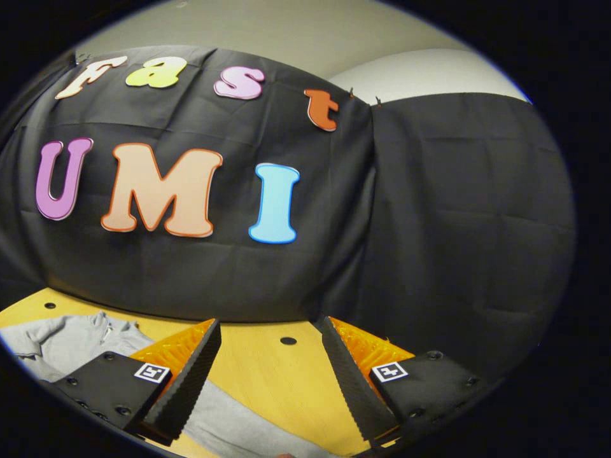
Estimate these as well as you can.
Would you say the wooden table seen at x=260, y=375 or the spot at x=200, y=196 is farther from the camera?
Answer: the spot at x=200, y=196
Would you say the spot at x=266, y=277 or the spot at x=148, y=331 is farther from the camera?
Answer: the spot at x=266, y=277
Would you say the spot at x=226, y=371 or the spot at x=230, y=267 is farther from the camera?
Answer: the spot at x=230, y=267
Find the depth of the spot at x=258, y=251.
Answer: approximately 682 millimeters
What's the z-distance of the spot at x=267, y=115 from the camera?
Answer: approximately 752 millimeters
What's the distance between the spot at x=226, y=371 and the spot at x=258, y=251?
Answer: approximately 450 millimeters
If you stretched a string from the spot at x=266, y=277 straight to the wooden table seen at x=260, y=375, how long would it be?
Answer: approximately 381 millimeters
